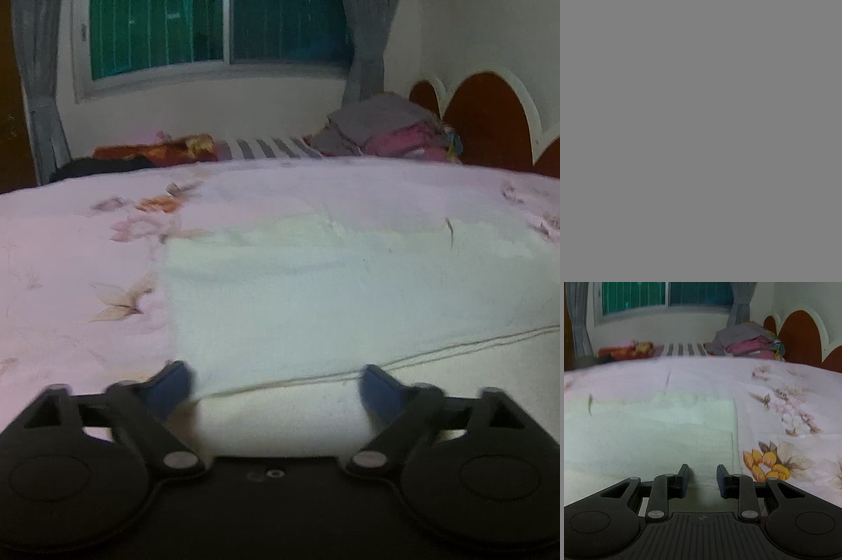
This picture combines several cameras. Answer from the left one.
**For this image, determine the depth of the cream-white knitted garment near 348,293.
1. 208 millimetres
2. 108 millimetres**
1.

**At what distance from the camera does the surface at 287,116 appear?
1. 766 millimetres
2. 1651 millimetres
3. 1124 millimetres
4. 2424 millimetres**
2.

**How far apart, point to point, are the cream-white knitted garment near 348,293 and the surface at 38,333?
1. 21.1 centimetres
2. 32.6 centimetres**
1.

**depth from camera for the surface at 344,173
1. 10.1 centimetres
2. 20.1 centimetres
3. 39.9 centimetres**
3.

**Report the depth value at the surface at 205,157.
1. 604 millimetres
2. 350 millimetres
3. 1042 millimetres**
3.

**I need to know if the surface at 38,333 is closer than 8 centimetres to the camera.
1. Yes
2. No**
2.

